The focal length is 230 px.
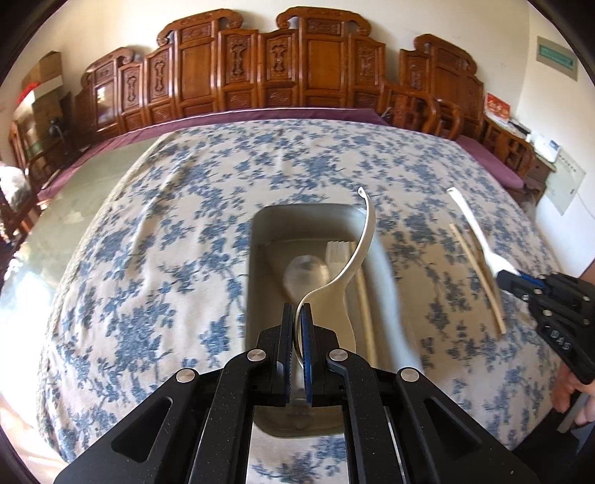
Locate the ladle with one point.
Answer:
(349, 268)

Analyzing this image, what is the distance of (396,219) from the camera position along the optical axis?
31.1cm

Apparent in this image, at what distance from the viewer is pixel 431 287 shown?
0.24 metres

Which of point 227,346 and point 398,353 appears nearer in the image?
point 398,353

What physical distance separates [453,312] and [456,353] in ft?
0.17

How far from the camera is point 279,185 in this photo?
35.2 cm

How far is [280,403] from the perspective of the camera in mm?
63

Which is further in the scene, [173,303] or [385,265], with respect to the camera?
[173,303]

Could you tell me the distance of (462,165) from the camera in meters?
0.48

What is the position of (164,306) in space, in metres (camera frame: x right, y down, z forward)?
(-0.144, 0.058, 0.214)

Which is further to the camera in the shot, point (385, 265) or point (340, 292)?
point (385, 265)

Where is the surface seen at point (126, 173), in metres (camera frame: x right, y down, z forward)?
(-0.399, -0.186, 0.401)

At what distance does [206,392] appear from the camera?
63mm

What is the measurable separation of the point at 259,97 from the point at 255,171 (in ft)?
3.15

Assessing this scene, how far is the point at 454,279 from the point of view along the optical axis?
245 mm

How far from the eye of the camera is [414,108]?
0.73m

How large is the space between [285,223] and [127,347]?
225mm

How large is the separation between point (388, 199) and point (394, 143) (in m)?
0.28
